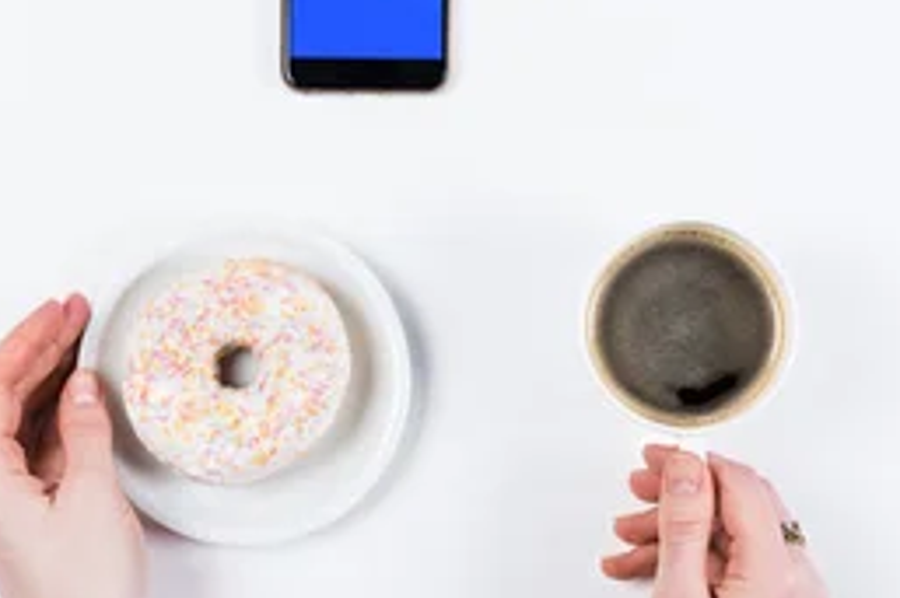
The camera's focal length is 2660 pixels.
width check, the coffee cup vs 20 centimetres: is it wider no
Let's figure out how wide the white saucer is. (in cm) 13.1 centimetres
Tell me how far into the scene the white saucer sits, measured from the camera. (in cm) 107.6 centimetres
